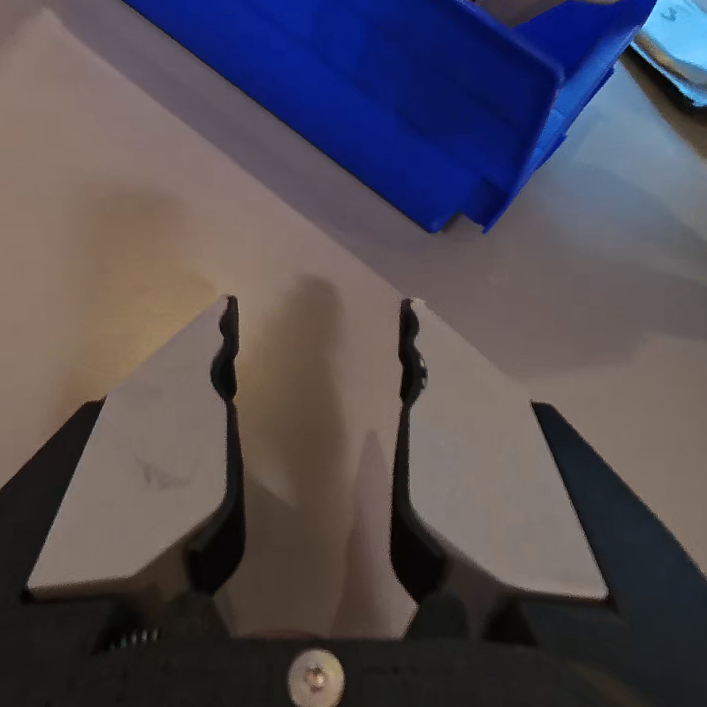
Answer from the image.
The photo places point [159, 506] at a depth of 71 millimetres.
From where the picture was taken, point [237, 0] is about 206 millimetres away.
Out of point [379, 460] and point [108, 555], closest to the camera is point [108, 555].
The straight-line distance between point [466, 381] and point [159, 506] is 62 millimetres.
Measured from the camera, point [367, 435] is 197 millimetres away.
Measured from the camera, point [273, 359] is 197 millimetres away.
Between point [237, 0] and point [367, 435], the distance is 197 millimetres.
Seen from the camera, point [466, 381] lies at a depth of 101 millimetres.
